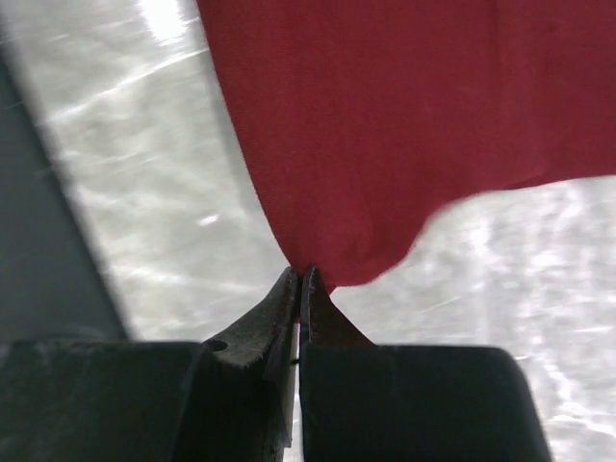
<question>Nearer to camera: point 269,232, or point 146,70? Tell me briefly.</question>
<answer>The nearer one is point 146,70.</answer>
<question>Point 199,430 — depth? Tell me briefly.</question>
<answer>1.4in.</answer>
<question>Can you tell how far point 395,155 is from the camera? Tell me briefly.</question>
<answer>Depth: 7.7in.</answer>
